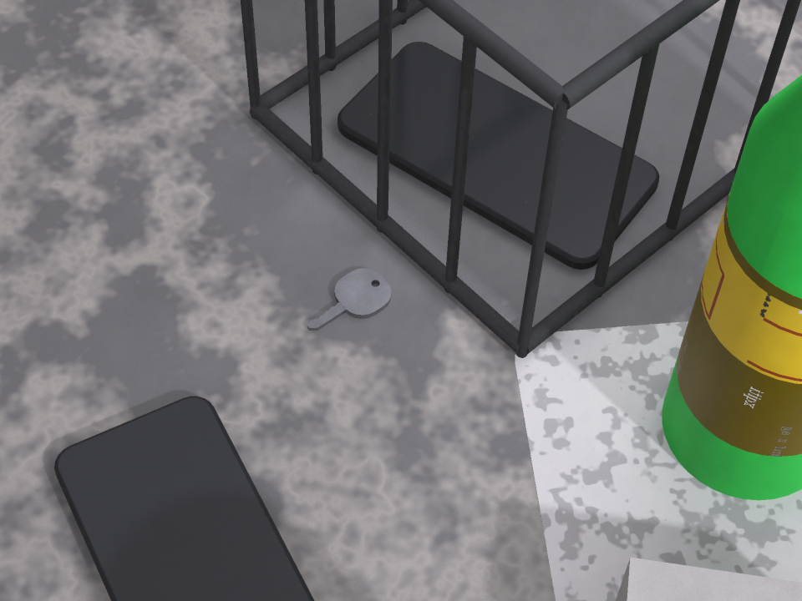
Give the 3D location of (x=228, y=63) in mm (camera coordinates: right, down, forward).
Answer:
(-90, -124, 804)

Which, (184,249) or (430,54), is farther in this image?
(430,54)

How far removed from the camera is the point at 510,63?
570 millimetres

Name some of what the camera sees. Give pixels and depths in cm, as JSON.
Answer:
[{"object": "phone", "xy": [498, 153], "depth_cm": 76.3}]

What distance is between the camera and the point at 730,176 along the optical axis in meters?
0.756

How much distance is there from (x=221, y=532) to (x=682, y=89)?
34.0 cm

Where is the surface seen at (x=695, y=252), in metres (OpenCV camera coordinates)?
(0.142, -0.023, 0.742)

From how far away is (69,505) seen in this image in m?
0.652

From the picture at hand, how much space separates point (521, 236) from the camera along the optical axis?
0.740m

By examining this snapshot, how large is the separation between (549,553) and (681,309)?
0.468 ft

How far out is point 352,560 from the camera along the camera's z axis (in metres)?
0.648

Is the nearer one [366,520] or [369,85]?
[366,520]

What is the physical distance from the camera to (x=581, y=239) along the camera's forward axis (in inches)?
28.89

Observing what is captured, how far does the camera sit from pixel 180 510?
2.133ft

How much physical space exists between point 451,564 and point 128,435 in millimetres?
151

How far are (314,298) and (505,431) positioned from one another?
112mm

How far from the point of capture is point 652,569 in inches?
23.43

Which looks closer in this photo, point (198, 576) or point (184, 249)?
point (198, 576)
